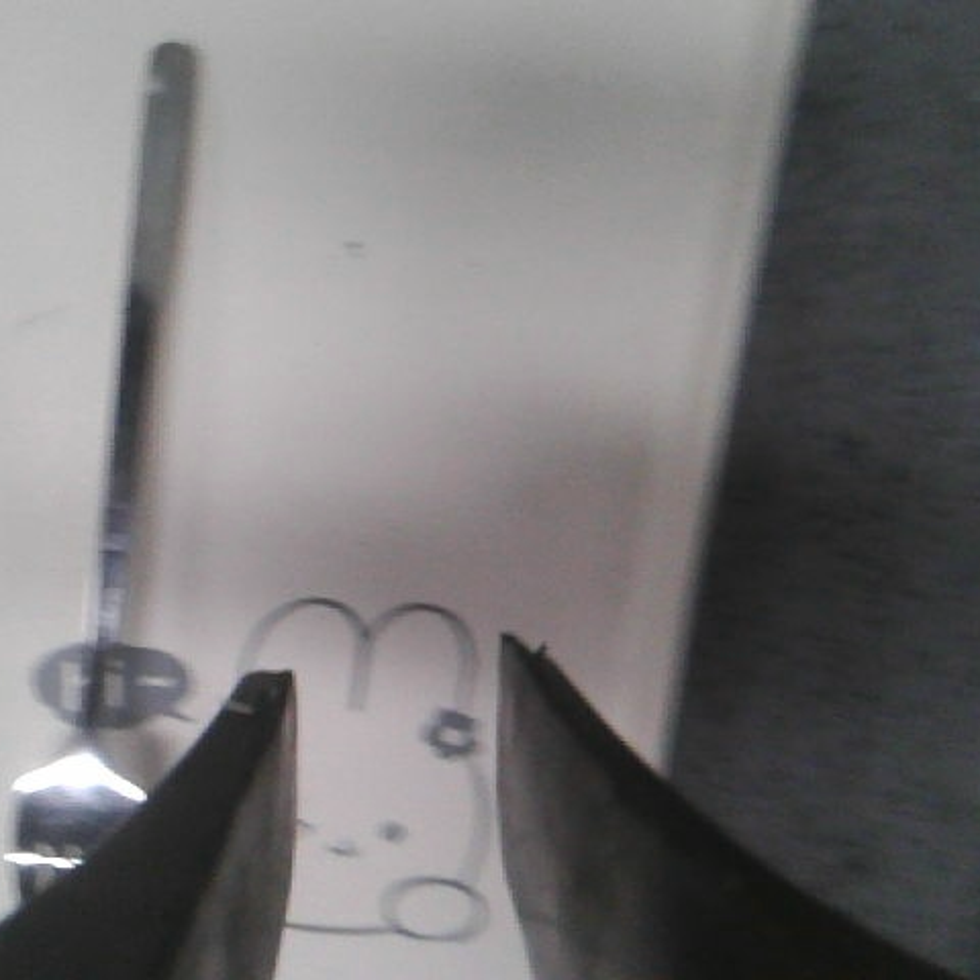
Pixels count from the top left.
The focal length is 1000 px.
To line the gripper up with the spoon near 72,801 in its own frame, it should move 7 cm to the left and 7 cm down.
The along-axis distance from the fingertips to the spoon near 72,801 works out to 7 cm.
